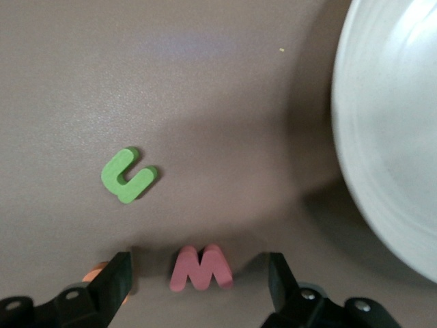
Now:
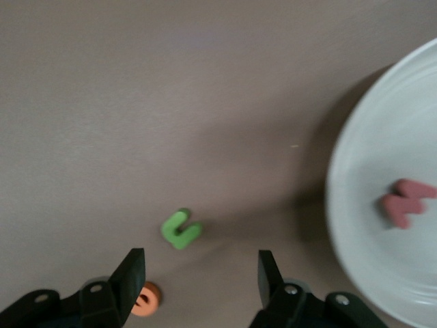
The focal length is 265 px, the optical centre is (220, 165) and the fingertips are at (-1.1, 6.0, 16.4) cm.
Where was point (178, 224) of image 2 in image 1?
[123, 168]
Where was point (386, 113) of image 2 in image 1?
out of view
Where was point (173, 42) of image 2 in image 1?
out of view
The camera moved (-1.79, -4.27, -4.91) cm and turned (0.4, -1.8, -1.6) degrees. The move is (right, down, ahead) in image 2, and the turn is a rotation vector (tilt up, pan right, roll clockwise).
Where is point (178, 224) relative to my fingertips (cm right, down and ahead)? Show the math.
Same point in image 1: (123, 168)
Lens distortion: small
Without the rotation = (123, 168) rotated by (-0.4, 1.8, 1.6) degrees = (132, 167)
Parallax in y = 167 - 224 = -57 px
Pixels from centre = 167 - 165 = 2 px
Depth = (focal length * move down - pixels from centre * move ahead) / parallax = (265 * (-4.27) - 2 * (-4.91)) / (-57) = (-1131.55 - (-9.82)) / (-57) = -1121.73 / (-57) = 19.7 cm
Right of the camera = (x - centre x) * depth / focal length = (178 - 220) * 19.7 / 265 = -3.1 cm
Down from the camera = (y - centre y) * depth / focal length = (224 - 165) * 19.7 / 265 = 4.4 cm
Offset = (right, down, depth) - fingertips = (-3.1, 4.4, 19.7) - (-1.1, 6.0, 16.4) = (-2.0, -1.6, 3.3) cm
Would the fingertips close on that exact spot? no
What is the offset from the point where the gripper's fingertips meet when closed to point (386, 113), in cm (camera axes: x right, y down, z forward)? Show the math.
Same point in image 1: out of view, so can't triangulate
Estimated depth: about 17.1 cm
Right of the camera = (x - centre x) * depth / focal length = (386 - 220) * 17.1 / 265 = 10.7 cm
Down from the camera = (y - centre y) * depth / focal length = (113 - 165) * 17.1 / 265 = -3.4 cm
Offset = (right, down, depth) - fingertips = (10.7, -3.4, 17.1) - (-1.1, 6.0, 16.4) = (11.8, -9.4, 0.7) cm
Would the fingertips close on that exact spot? no
